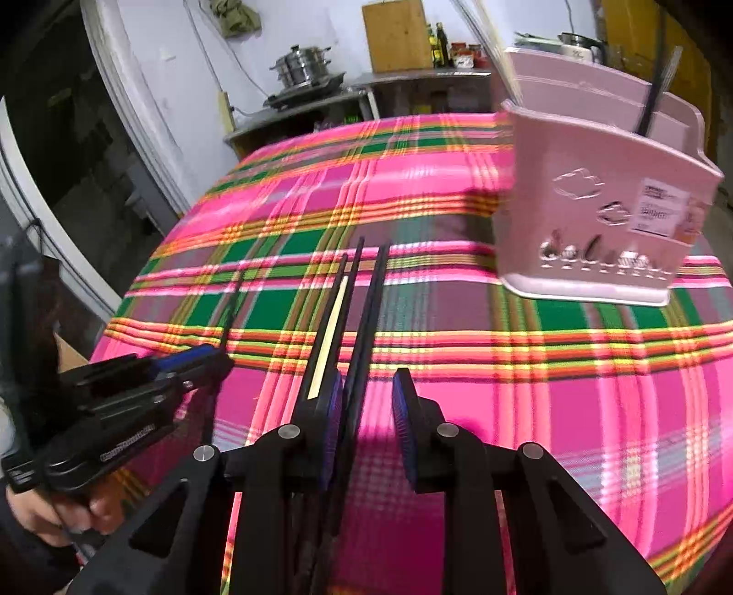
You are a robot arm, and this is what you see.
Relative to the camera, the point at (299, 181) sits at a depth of 341 mm.
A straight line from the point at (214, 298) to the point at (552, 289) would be 270 mm long.
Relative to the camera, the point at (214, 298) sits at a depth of 235 mm.
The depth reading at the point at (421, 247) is 203 mm.
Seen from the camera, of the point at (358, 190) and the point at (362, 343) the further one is the point at (358, 190).
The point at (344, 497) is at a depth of 114 mm.
